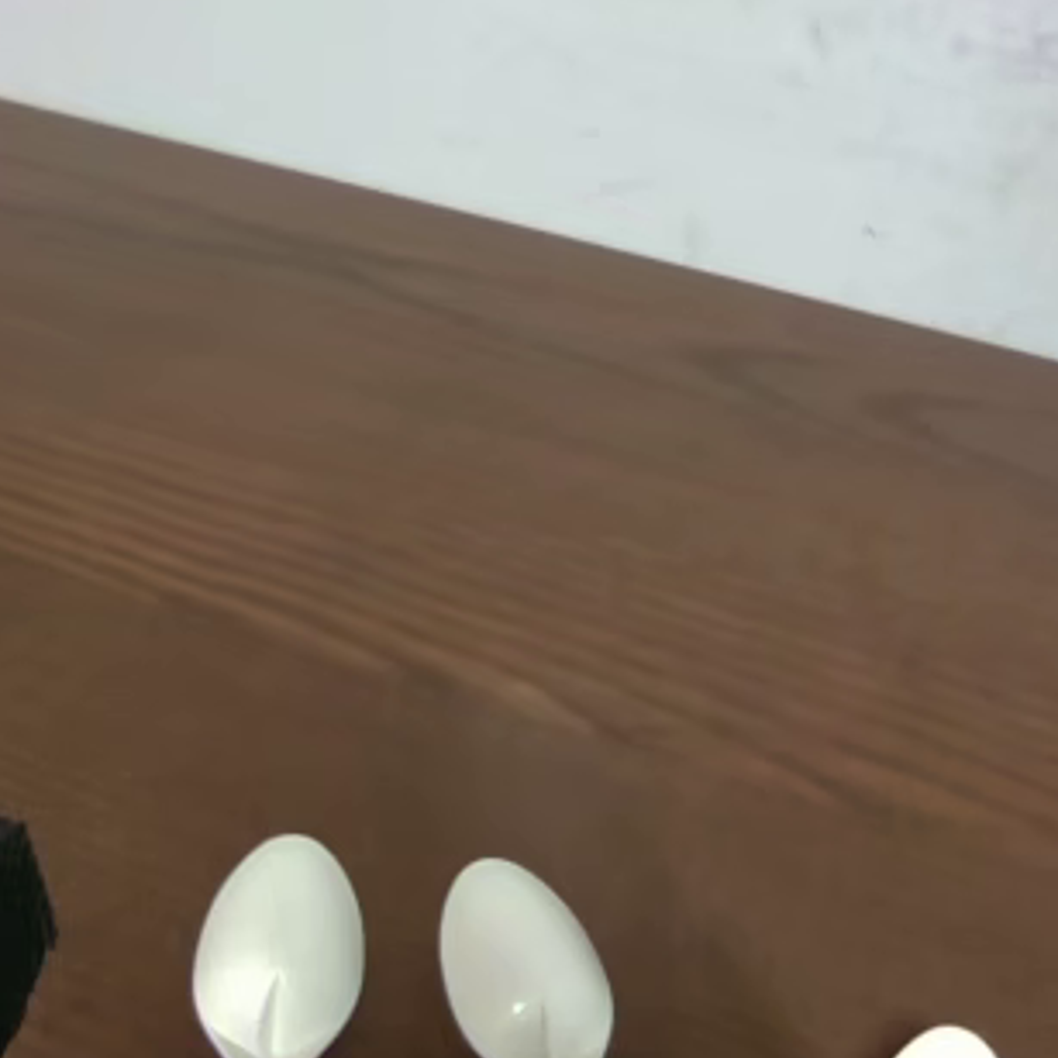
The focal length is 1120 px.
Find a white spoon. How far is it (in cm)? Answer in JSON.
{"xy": [280, 932], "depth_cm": 25.7}
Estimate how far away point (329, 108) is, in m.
0.61
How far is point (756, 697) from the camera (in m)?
0.35
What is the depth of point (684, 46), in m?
0.55
